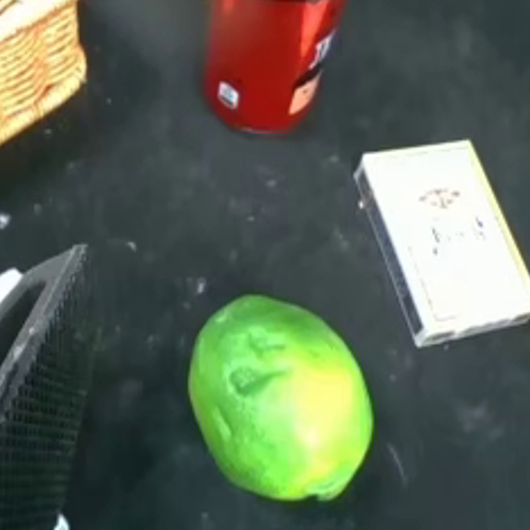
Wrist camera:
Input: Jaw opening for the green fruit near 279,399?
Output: That'd be about 6.5 cm.
